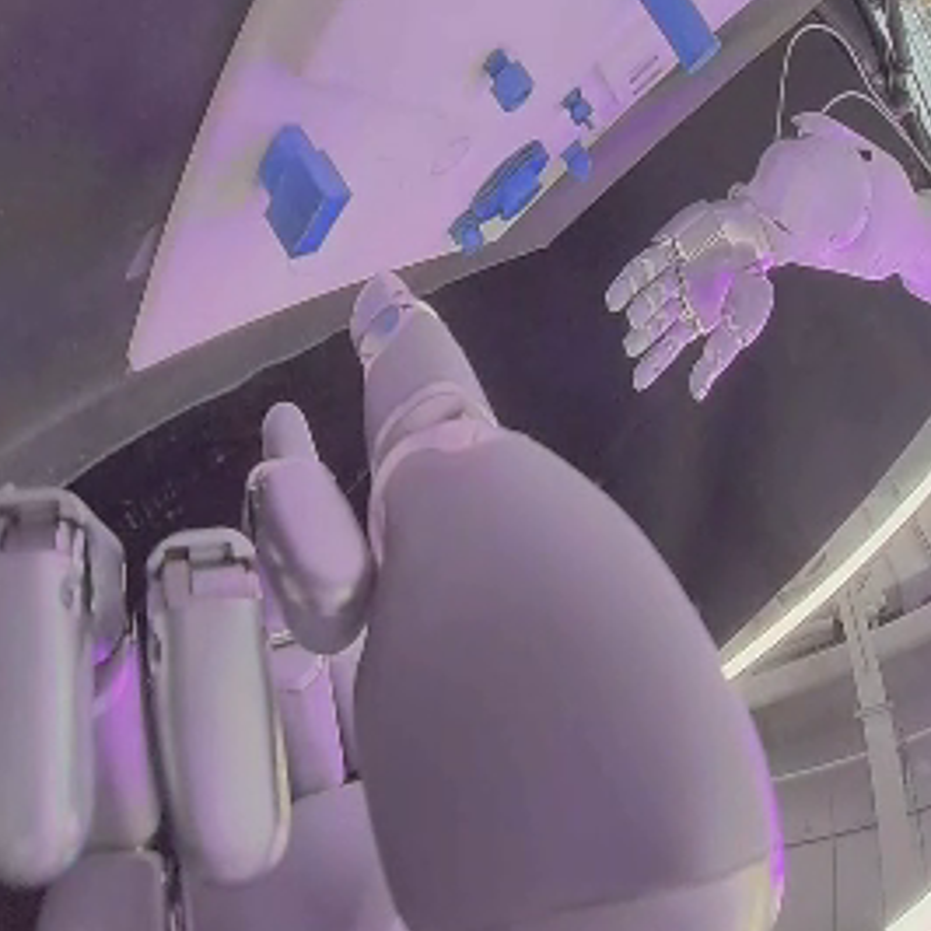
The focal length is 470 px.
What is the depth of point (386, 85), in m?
0.112
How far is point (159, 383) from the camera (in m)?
0.196
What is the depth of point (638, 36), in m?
0.200
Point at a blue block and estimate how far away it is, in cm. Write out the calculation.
Location: (302, 183)
Edges: (267, 210), (334, 165)
Span in the image = √((334 − 267)² + (210 − 165)²) = 81 px
True span ≈ 2.1 cm
Distance from the camera = focal length × true span / span in the image = 470 × 2.1 / 81 = 12.2 cm
